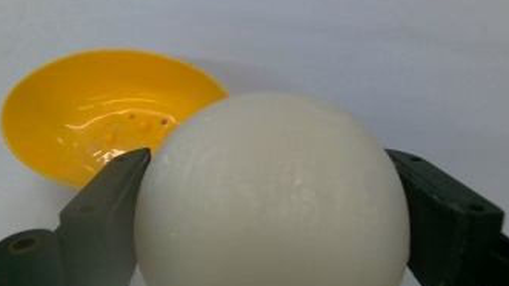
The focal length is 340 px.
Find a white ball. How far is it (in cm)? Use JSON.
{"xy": [272, 222], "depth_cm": 6.8}
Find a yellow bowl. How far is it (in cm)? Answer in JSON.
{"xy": [97, 106], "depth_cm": 19.3}
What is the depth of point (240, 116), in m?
0.08
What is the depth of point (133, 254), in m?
0.08
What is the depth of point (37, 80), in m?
0.18
